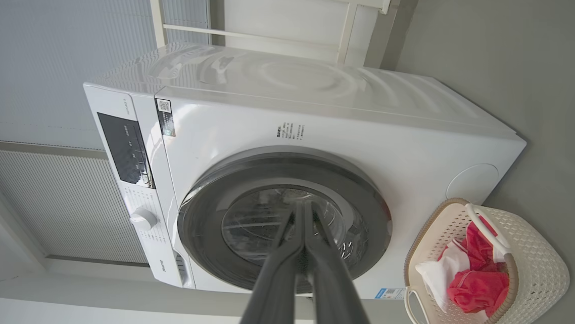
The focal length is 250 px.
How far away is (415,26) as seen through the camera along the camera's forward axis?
104.4 cm

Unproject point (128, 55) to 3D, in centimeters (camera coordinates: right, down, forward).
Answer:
(-78.9, -52.3, 129.2)

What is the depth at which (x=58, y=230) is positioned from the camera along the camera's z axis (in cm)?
183.2

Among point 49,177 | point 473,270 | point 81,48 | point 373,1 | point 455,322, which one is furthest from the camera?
point 49,177

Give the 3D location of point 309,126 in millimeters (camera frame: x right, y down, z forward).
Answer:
(38, -61, 447)

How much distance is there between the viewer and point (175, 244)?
614 millimetres

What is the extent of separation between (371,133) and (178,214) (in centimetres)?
45.0

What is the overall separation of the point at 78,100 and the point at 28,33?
0.357 metres

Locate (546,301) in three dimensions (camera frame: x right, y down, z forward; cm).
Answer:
(38.1, 20.3, 31.7)

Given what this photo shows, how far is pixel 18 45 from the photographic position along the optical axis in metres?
1.265

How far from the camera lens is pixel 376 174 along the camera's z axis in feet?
1.594

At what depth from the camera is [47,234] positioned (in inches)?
72.27

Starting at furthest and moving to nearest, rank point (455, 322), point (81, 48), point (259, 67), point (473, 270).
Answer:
point (81, 48), point (259, 67), point (455, 322), point (473, 270)

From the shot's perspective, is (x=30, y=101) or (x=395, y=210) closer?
(x=395, y=210)

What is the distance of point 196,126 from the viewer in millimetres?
457

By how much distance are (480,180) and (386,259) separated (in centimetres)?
28.4

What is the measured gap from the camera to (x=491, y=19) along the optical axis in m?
0.628

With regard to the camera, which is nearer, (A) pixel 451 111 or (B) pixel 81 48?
(A) pixel 451 111

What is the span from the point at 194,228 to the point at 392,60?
1082 millimetres

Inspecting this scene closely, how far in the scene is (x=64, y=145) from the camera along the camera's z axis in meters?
1.533

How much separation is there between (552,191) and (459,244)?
193 mm

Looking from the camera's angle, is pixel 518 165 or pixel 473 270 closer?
pixel 473 270

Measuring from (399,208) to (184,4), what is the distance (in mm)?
1281
